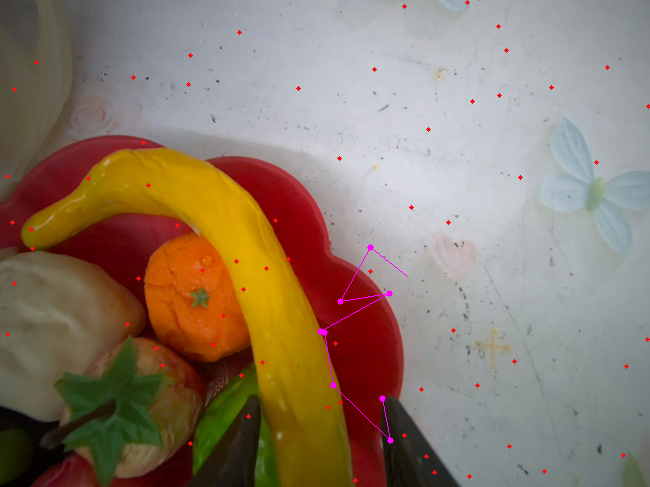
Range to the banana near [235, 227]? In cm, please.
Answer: 11.1
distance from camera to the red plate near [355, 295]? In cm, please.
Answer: 14.7
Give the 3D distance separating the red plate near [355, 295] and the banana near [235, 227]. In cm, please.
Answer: 7.2
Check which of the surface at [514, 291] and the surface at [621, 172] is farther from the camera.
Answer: surface at [621, 172]
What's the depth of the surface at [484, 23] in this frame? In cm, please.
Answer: 26.2
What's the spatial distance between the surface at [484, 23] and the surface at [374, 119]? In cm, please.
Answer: 14.6
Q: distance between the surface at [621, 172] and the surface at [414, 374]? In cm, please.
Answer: 24.6
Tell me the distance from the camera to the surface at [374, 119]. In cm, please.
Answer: 22.6
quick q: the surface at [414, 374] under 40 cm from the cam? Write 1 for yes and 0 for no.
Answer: 1
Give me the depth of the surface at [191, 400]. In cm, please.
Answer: 11.9
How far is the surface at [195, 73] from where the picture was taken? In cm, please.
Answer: 21.7
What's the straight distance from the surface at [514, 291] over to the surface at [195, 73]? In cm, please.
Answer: 28.9
